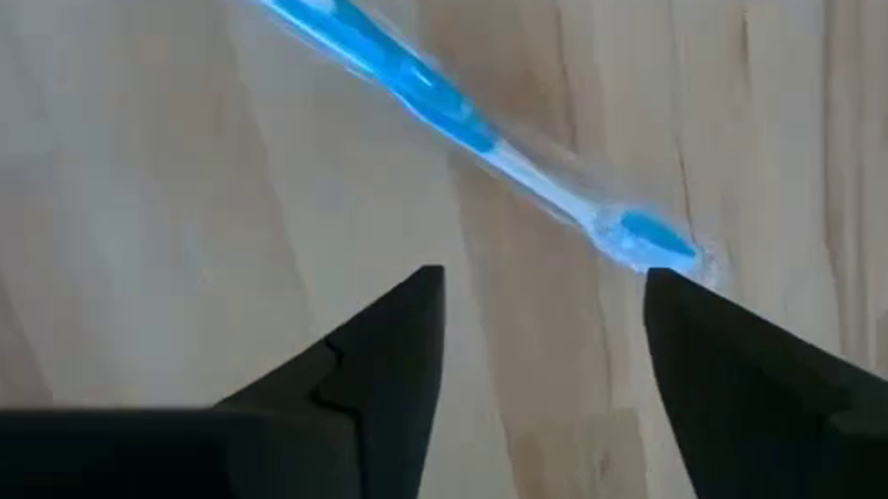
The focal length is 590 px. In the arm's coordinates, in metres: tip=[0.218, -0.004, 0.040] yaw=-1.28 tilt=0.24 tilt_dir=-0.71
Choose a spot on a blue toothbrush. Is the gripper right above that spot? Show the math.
Blue toothbrush: at (399, 77)
Spot straight below the gripper: (489, 213)
Offset right in the picture ≈ -0.024 m
Offset up in the picture ≈ 0.036 m
Picture right, in the arm's axes = (cos(yaw), sin(yaw)) = (cos(-1.28), sin(-1.28)) = (0.287, -0.958)
Picture up, in the arm's axes = (-sin(yaw), cos(yaw)) = (0.958, 0.287)
Move = offset right × picture right + offset up × picture up = -0.024 × (0.287, -0.958) + 0.036 × (0.958, 0.287) = (0.028, 0.033) m
Target = tip + move = (0.218, -0.004) + (0.028, 0.033) = (0.246, 0.029) m
Length of the move = √(0.028² + 0.033²) = 0.043 m
Lined up (within 0.02 m)? 0.043 ≥ 0.02, so no
